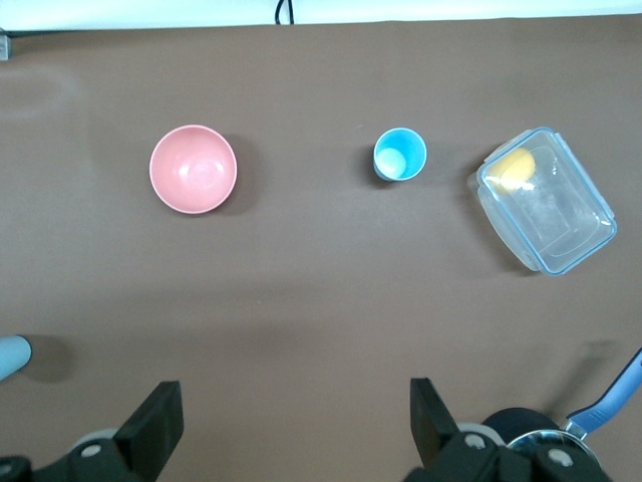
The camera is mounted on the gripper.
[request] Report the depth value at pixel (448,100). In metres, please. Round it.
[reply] 0.65 metres
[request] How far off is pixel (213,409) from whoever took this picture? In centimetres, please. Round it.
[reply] 65 centimetres
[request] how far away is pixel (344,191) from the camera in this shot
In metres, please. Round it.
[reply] 0.65 metres
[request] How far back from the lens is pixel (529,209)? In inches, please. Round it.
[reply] 24 inches
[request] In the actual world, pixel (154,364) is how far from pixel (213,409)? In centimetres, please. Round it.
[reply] 12 centimetres
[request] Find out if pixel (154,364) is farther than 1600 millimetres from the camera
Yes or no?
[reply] No
